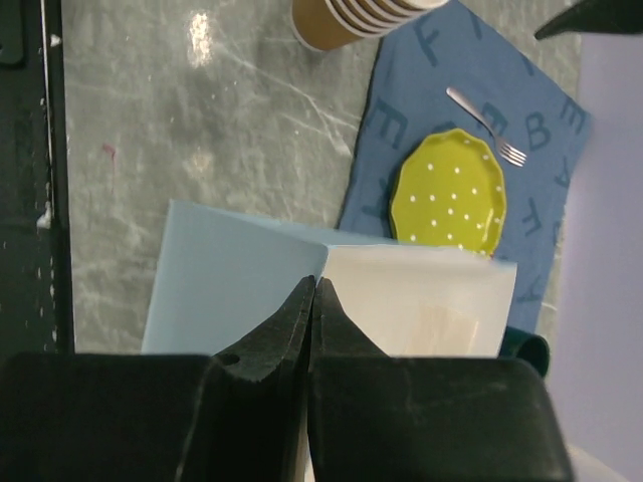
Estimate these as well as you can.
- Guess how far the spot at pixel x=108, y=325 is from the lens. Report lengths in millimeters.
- The spot at pixel x=108, y=325 sits about 347 mm away.
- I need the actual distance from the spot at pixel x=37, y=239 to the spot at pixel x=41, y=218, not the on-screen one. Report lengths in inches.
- Around 0.7 in, point to point.
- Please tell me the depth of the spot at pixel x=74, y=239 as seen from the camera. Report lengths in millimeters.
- Around 328 mm.
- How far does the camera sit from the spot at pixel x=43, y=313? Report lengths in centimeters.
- 32.2 cm, roughly.
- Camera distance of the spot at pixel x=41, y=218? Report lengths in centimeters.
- 31.4 cm.
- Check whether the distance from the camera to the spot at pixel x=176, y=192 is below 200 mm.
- No
